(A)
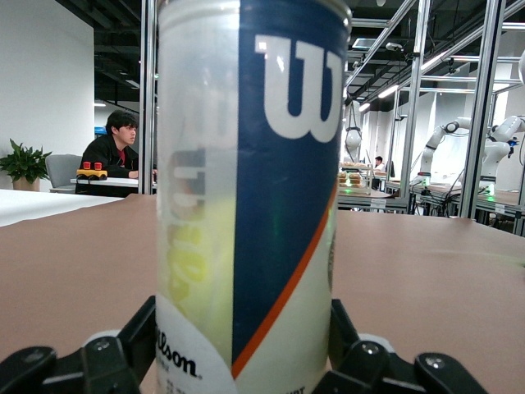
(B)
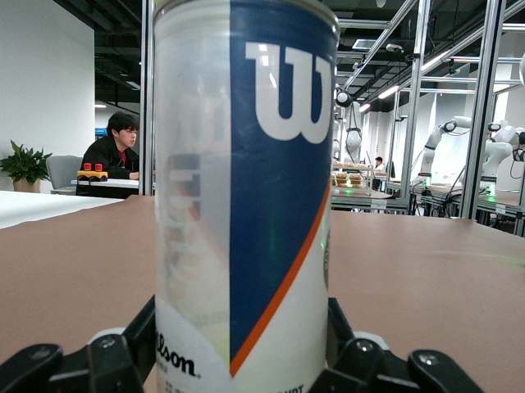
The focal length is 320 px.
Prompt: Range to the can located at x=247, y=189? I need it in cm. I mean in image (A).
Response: 9.7

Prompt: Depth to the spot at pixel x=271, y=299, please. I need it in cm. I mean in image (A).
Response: 10.2

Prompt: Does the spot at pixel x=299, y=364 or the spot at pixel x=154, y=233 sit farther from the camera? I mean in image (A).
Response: spot at pixel x=154, y=233

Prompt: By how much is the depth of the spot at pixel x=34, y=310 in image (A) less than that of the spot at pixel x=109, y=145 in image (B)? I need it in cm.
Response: 208.4

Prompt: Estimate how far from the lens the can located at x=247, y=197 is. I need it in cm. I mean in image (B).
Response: 9.7

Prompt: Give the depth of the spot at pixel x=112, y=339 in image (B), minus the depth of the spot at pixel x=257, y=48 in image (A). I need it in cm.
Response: 2.1

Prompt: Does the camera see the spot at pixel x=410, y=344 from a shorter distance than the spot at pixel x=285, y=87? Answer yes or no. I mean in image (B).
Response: no

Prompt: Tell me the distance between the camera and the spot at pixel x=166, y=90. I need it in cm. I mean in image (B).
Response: 10.3

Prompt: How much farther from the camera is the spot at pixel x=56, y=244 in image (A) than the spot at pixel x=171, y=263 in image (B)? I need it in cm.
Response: 42.6

